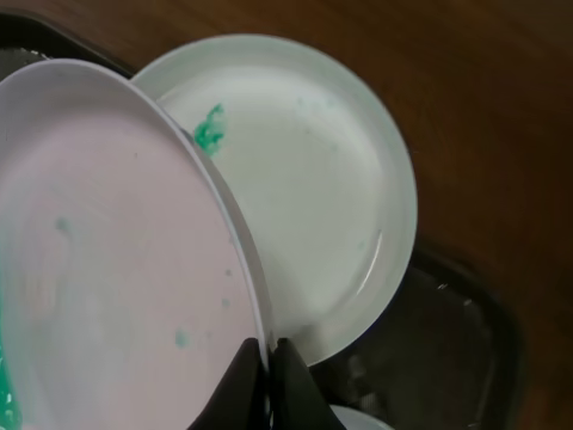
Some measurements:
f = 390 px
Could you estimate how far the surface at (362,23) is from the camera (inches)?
11.8 in.
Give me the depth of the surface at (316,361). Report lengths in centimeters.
20.9 cm.
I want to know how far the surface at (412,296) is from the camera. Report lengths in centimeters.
26.3 cm.
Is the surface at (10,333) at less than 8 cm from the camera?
No.
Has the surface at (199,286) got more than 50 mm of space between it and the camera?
Yes.
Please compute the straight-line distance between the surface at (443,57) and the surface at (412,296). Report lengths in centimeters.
19.6 cm.
